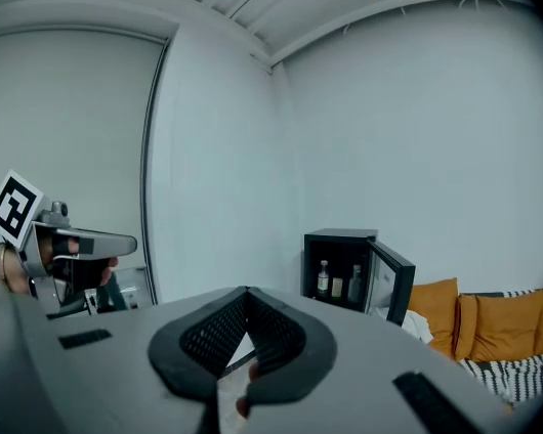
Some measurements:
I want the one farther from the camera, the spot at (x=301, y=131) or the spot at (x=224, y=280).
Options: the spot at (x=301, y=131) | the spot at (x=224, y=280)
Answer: the spot at (x=301, y=131)
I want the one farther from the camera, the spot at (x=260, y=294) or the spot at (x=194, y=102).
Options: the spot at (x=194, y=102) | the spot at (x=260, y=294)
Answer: the spot at (x=194, y=102)
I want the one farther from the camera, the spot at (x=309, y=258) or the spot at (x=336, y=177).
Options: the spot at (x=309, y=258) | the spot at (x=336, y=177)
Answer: the spot at (x=336, y=177)
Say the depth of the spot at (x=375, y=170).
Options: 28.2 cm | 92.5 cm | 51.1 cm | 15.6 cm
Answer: 92.5 cm
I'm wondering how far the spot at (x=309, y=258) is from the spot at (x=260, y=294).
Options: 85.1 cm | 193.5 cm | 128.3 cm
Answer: 85.1 cm
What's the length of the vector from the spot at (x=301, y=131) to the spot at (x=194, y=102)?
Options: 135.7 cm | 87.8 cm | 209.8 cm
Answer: 87.8 cm
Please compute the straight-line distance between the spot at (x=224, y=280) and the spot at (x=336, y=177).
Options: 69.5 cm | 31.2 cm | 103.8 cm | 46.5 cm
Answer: 103.8 cm
